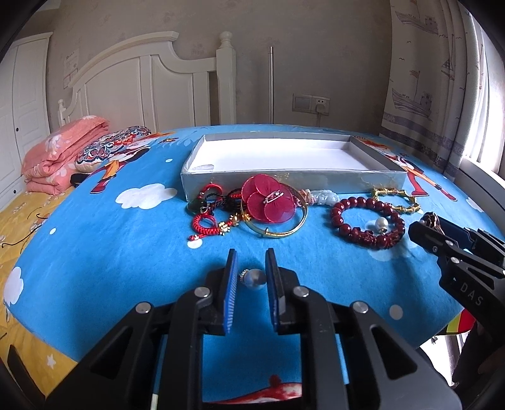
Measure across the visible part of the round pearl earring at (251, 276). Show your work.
Physical size ≈ 1.2 cm
Edge pixels: (251, 268), (253, 288)
Size in the image = √((253 - 251)² + (288 - 268)²) = 20 px
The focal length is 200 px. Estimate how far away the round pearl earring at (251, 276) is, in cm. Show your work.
Depth = focal length × physical size / size in the image = 200 × 1.2 / 20 = 12.0 cm
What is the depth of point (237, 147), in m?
0.324
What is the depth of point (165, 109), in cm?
83.6
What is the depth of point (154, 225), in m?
0.170
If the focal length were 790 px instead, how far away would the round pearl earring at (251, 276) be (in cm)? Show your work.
Depth = focal length × physical size / size in the image = 790 × 1.2 / 20 = 47.4 cm
